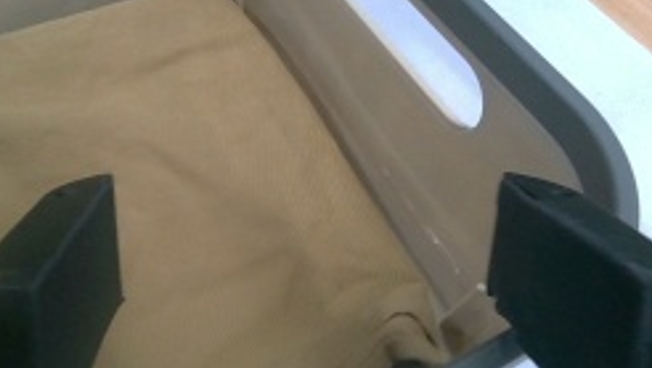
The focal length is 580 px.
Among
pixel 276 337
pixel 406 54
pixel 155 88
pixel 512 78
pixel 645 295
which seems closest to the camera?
pixel 645 295

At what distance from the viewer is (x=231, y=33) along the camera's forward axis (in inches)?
8.39

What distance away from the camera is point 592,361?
8.0cm

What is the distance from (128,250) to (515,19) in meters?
0.201

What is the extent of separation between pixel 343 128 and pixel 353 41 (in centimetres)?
3.6

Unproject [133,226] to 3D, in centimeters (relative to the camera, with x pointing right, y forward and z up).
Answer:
(-6.0, 17.3, -1.3)

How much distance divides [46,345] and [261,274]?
111 millimetres

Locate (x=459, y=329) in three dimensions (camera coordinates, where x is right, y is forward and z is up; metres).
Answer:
(0.040, 0.183, -0.045)

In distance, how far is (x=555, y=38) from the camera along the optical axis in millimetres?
267

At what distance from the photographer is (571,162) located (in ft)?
0.438

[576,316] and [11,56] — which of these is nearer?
[576,316]

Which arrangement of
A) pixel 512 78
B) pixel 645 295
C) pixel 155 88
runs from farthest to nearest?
pixel 155 88 > pixel 512 78 > pixel 645 295

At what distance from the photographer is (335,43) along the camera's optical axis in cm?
20.8

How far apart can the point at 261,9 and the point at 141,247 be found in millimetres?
114

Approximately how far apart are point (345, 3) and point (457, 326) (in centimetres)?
11.0

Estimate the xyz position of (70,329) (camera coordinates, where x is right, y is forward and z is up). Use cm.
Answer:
(-3.5, 7.4, -2.0)

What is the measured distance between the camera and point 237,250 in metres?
0.176

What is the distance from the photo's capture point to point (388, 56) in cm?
18.6

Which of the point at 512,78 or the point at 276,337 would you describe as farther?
the point at 276,337

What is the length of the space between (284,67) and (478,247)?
9.3cm

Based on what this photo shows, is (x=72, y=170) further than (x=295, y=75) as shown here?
No

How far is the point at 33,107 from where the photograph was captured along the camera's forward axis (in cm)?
17.6

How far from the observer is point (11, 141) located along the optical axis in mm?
170
